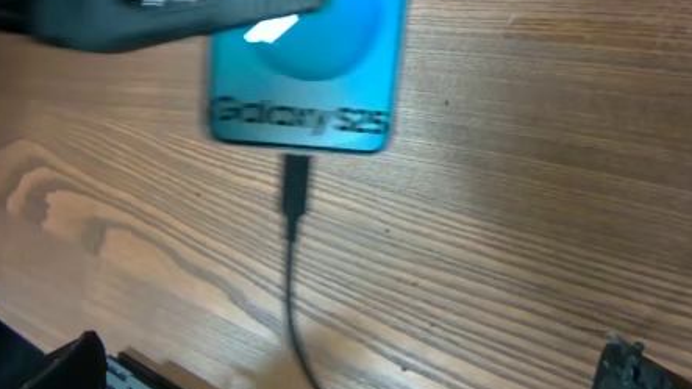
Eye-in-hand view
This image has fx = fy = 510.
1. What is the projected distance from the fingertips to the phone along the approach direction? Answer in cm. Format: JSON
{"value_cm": 10.9}
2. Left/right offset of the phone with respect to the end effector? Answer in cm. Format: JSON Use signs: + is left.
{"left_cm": 1.7}
